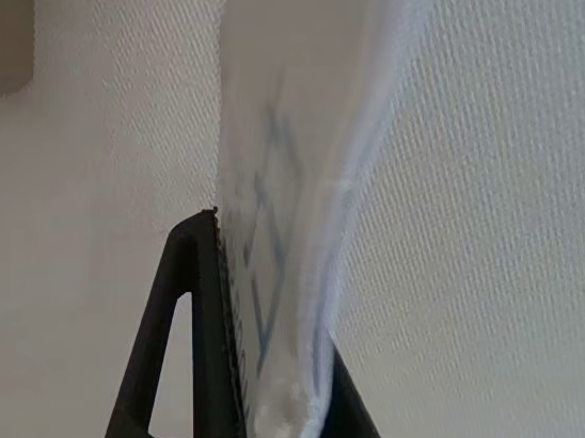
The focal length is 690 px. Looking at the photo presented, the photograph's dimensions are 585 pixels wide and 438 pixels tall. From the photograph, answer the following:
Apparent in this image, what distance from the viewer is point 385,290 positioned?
217 millimetres

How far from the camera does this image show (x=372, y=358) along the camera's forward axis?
23.4cm

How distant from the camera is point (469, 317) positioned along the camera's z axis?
214 mm

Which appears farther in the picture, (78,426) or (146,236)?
(78,426)

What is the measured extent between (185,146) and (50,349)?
14.1cm

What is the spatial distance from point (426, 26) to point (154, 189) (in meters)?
0.096

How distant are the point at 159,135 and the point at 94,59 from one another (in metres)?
0.029

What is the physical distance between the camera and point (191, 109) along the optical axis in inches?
7.85

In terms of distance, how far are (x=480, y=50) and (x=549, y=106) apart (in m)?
0.020

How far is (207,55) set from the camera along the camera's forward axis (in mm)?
188

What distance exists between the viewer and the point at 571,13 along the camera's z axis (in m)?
0.160

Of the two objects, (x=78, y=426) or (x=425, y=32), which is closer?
(x=425, y=32)

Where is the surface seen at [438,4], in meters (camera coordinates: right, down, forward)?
(0.030, -0.047, 0.165)

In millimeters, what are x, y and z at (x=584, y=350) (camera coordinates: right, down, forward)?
(79, 37, 209)

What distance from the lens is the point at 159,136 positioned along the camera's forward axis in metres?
0.208

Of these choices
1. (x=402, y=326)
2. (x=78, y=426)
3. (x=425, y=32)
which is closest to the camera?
(x=425, y=32)

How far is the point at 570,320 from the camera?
20.4 centimetres

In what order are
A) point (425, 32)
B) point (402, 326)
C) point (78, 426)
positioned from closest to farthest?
point (425, 32), point (402, 326), point (78, 426)

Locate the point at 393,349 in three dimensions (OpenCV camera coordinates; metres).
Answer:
(0.031, 0.042, 0.229)

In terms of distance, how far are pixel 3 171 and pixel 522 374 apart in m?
0.184

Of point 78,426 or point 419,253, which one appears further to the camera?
point 78,426

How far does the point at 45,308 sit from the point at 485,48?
0.197m

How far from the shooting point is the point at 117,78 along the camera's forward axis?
0.660 ft
